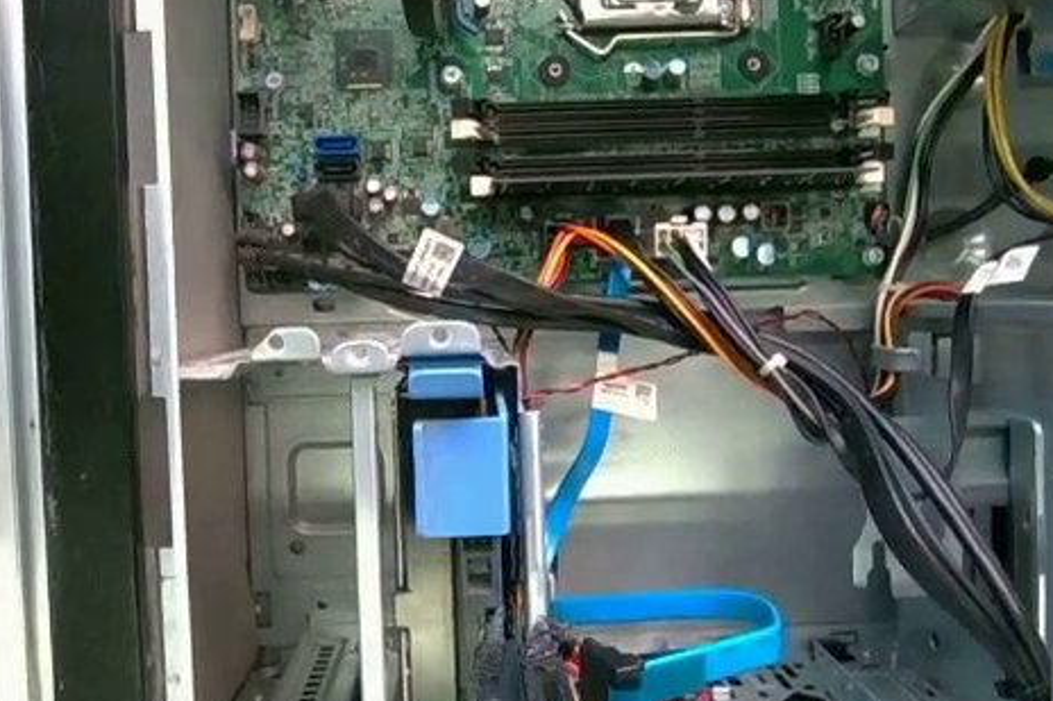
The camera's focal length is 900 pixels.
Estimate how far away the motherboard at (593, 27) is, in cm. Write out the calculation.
Real size ≈ 24.1 cm
Endpoints: (237, 27), (881, 27)
Size in the image = 881 − 237 = 644 px
Distance = focal length × real size ÷ size in the image = 900 × 24.1 ÷ 644 = 33.7 cm
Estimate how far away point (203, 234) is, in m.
0.30
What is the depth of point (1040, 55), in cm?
34.7
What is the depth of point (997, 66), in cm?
31.8
